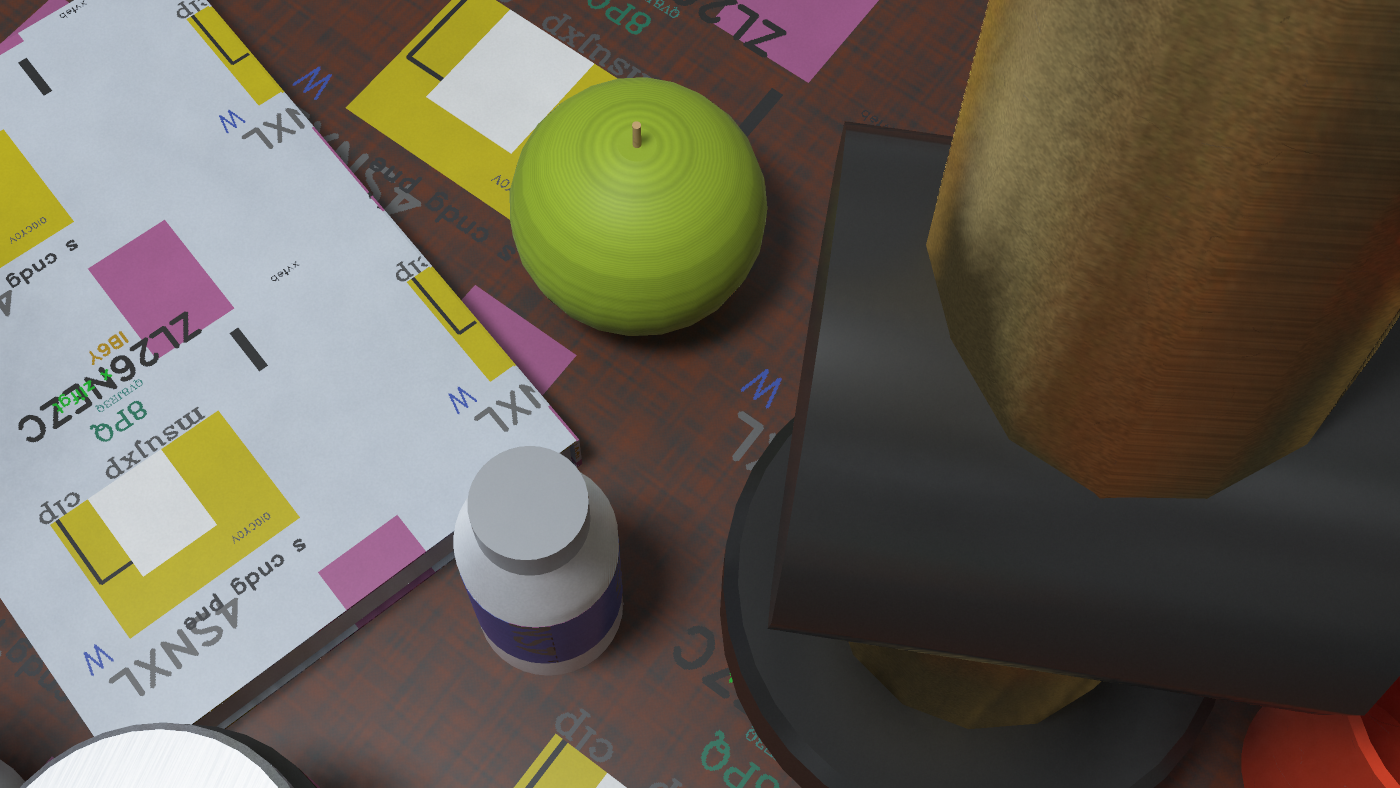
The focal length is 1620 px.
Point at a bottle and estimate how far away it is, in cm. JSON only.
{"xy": [540, 561], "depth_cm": 39.8}
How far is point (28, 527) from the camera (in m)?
0.470
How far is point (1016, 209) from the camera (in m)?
0.257
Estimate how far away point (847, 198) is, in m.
0.304
